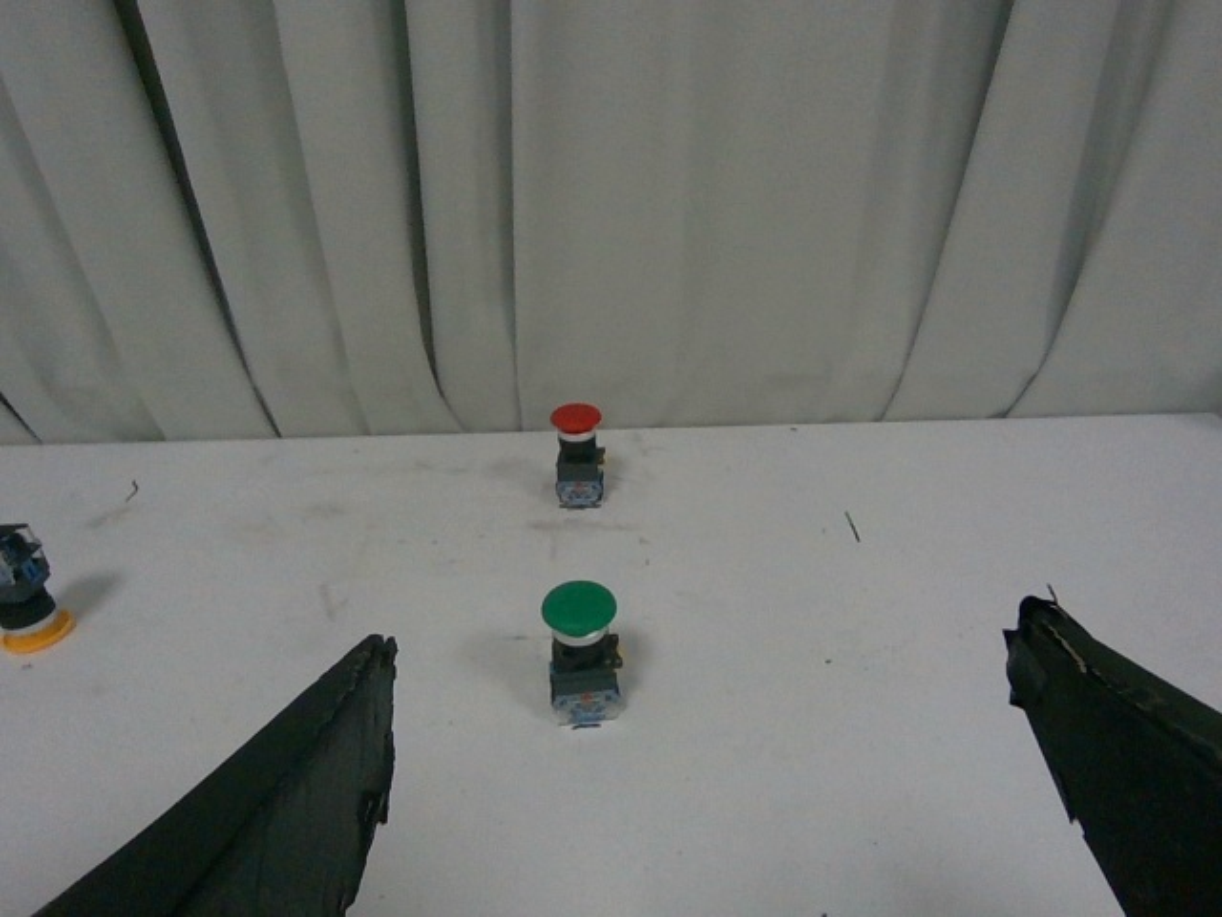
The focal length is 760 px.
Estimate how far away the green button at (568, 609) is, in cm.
41.2
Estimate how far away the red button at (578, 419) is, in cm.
56.2
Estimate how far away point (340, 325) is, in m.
0.625
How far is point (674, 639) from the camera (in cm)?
47.4
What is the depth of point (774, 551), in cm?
54.7
